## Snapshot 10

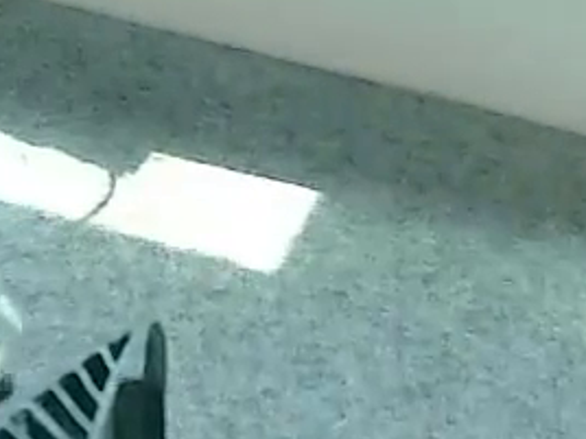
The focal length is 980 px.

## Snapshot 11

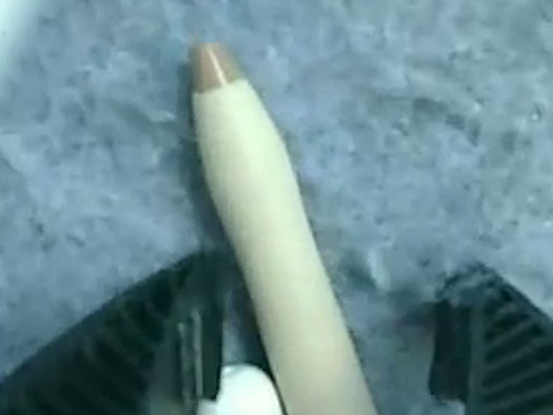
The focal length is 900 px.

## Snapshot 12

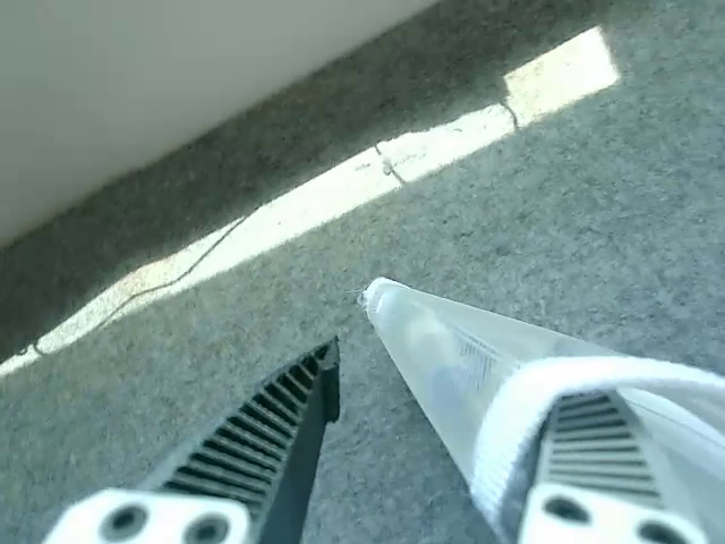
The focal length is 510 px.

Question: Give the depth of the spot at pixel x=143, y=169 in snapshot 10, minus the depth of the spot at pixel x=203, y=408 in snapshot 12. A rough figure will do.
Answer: 68mm

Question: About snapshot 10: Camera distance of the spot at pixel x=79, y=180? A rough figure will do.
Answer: 405mm

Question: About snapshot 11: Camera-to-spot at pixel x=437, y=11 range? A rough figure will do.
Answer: 116mm

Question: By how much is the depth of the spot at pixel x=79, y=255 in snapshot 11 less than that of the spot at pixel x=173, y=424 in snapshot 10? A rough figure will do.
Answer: 203mm

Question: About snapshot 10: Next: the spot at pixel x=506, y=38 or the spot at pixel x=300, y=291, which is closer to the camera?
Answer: the spot at pixel x=300, y=291

